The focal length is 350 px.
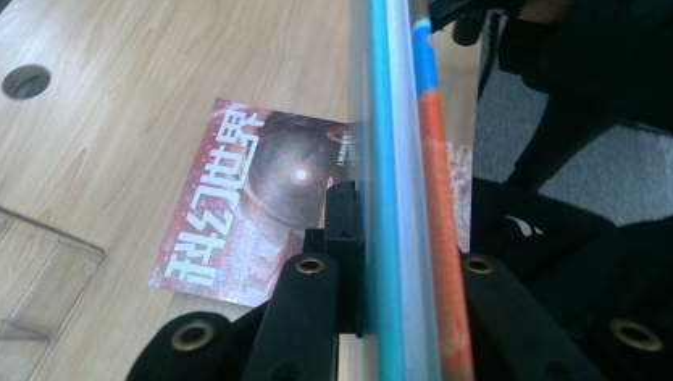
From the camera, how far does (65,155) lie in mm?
363

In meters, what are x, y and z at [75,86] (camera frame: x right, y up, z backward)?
(-0.300, 0.120, -0.396)

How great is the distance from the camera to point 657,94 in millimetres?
298

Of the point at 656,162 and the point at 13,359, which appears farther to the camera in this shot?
the point at 656,162

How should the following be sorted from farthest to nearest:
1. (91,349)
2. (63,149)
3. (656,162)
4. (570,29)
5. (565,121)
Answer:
1. (656,162)
2. (565,121)
3. (63,149)
4. (91,349)
5. (570,29)

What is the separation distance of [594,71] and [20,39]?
61.8 cm

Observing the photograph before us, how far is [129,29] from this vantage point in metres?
0.432

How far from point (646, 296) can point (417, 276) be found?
0.407 metres

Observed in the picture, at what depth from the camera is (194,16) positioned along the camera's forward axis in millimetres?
447

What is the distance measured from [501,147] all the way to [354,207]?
3.669 ft

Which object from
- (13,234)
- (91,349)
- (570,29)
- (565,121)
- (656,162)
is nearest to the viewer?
(570,29)

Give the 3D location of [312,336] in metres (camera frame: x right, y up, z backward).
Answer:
(-0.004, -0.024, -0.056)

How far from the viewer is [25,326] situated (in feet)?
0.982

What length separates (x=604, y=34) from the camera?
0.892 feet

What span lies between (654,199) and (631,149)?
0.170m

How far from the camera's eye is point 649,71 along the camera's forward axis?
0.935 feet

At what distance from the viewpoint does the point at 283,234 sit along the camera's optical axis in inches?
11.89

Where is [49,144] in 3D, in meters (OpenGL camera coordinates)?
(-0.306, 0.049, -0.367)

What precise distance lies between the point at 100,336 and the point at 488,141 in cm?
107.4

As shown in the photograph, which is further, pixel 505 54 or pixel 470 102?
pixel 470 102

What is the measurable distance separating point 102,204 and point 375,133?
366 mm

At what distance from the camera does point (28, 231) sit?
1.086 feet

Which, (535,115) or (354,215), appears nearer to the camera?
(354,215)
